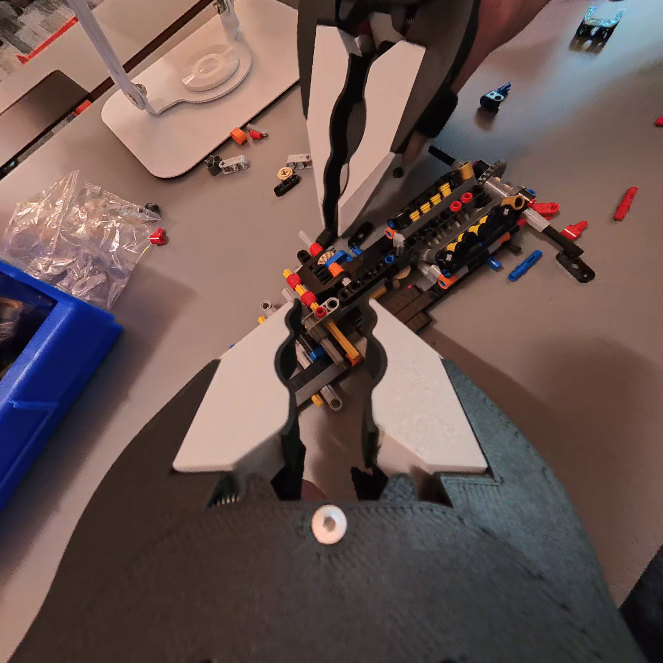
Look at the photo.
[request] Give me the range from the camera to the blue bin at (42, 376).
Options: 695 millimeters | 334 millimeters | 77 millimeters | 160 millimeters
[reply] 160 millimeters
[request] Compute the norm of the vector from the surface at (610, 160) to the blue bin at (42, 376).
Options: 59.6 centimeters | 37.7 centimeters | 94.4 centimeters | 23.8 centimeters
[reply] 37.7 centimeters
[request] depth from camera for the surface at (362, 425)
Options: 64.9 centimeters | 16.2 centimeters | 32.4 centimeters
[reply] 16.2 centimeters
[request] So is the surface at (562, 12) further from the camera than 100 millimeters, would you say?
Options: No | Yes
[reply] Yes
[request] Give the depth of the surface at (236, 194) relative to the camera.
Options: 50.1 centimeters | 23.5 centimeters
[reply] 23.5 centimeters
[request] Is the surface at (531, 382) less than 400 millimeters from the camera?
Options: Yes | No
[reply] Yes
